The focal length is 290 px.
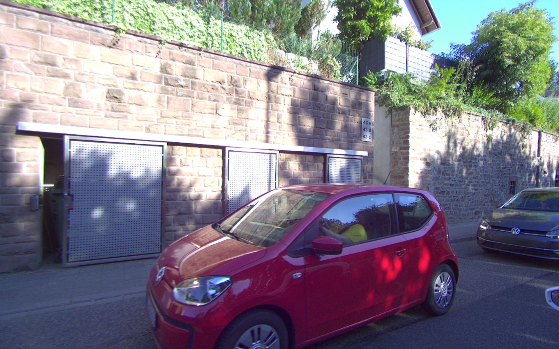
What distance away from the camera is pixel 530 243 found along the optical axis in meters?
5.28

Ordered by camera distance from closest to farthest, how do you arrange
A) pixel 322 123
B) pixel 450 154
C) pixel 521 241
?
1. pixel 521 241
2. pixel 322 123
3. pixel 450 154

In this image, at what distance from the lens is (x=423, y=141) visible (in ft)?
30.0

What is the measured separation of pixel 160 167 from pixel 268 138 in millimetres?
2352

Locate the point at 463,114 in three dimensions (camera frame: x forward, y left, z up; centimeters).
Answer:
(1001, -636, 210)

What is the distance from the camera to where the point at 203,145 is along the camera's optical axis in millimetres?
5725

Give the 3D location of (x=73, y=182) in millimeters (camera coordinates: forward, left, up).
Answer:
(4555, 3302, -84)

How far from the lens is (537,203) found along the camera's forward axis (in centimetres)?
701

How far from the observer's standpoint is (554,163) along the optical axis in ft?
47.9

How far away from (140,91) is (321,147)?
161 inches

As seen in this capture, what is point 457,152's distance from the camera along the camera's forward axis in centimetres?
996

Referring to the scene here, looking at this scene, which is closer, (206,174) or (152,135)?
(152,135)

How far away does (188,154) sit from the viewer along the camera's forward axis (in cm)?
558

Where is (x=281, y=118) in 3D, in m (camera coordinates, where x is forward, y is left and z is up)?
(6.56, -0.01, 1.29)

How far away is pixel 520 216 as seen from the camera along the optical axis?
5391 mm

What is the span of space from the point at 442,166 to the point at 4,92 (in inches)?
430

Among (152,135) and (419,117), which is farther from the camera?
(419,117)

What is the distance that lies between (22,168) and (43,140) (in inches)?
64.4

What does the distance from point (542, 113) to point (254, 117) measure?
55.8 ft

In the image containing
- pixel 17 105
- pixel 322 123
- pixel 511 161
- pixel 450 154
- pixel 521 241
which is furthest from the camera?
pixel 511 161

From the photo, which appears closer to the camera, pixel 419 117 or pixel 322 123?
pixel 322 123

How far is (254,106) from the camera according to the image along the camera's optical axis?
20.6 ft

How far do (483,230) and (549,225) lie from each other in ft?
3.31
